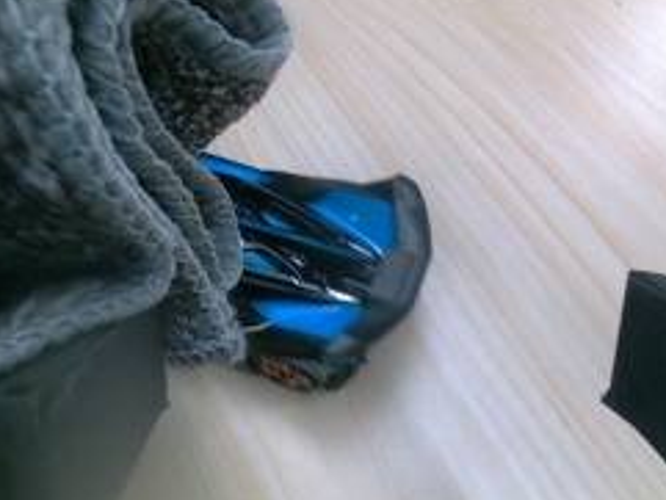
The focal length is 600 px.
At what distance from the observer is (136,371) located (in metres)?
0.08

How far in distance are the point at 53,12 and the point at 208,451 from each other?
14.2 centimetres

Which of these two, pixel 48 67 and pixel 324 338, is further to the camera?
pixel 324 338

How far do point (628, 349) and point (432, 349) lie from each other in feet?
0.34

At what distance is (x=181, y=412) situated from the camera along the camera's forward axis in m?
0.18

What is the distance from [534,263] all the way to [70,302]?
16.5 cm

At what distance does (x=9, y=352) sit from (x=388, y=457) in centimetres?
12.7

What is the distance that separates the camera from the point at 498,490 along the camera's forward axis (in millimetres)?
167

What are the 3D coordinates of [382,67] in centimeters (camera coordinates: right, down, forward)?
(2.2, -8.1, 26.9)

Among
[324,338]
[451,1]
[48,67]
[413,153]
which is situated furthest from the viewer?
[451,1]

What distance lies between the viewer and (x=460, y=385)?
0.18 m

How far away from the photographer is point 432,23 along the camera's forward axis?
285 mm

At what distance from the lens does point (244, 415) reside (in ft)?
0.60

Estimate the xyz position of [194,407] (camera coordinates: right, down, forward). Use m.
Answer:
(-0.043, 0.049, 0.186)

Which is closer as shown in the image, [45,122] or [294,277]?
[45,122]

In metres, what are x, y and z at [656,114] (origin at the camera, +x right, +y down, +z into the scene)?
(0.131, -0.055, 0.244)

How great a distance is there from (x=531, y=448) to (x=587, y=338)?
4.2cm

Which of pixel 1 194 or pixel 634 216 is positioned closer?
pixel 1 194

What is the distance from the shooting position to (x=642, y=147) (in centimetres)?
23.5

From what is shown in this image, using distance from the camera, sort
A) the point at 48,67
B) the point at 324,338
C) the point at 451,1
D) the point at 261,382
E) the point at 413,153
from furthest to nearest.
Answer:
the point at 451,1 → the point at 413,153 → the point at 261,382 → the point at 324,338 → the point at 48,67

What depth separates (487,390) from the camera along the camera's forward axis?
0.603ft

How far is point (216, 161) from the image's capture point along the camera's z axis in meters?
0.21
